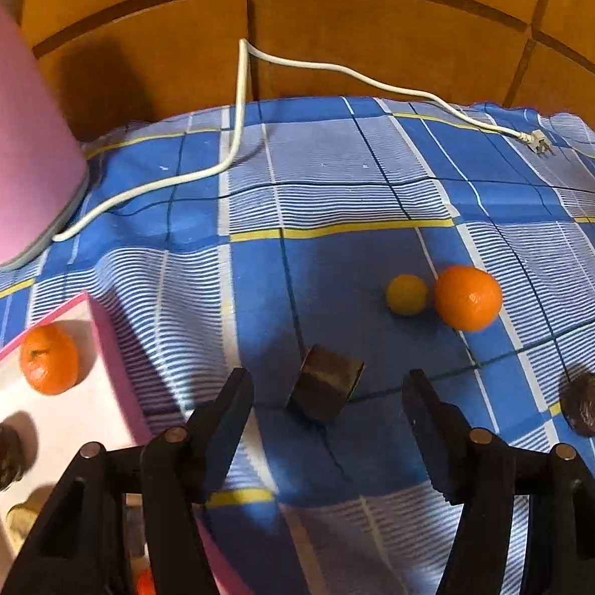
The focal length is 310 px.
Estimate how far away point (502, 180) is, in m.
0.26
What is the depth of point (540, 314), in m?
0.18
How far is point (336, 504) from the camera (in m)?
0.10
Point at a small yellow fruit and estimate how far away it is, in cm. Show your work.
Position in the image: (407, 295)
Endpoints: (385, 295), (430, 295)
Size in the image = 430 - 385 = 45 px
Physical size ~ 2.5 cm
Distance = focal length * physical size / size in the image = 310 * 2.5 / 45 = 17.2 cm
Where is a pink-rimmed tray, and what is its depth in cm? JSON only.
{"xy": [115, 374], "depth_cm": 11.7}
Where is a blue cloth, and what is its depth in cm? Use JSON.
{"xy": [329, 184], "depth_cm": 22.7}
